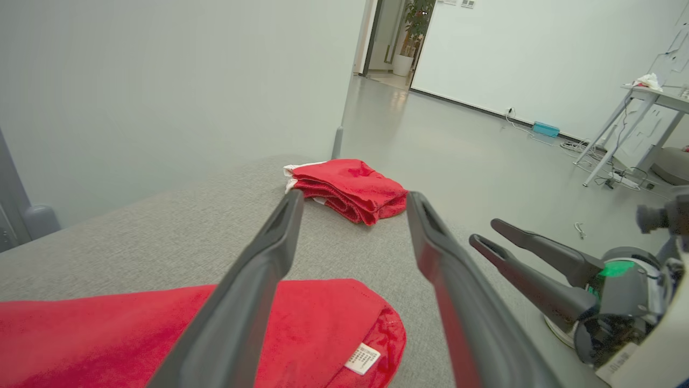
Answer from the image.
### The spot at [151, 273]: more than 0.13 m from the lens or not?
Yes

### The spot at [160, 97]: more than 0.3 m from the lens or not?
Yes

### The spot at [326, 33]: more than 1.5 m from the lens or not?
No

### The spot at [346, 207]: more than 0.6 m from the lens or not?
No

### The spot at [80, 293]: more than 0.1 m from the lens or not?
Yes

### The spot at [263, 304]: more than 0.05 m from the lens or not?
Yes

